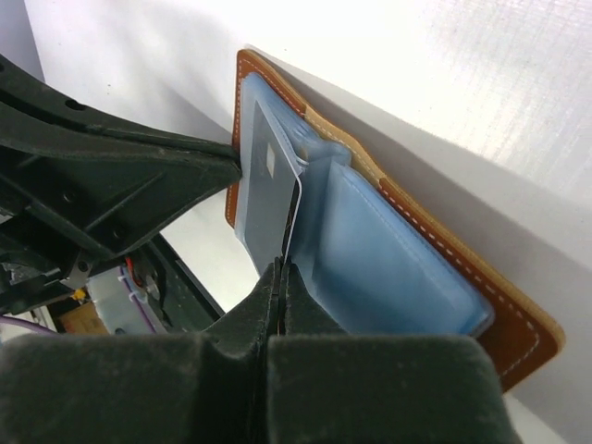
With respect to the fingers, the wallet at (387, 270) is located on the right.
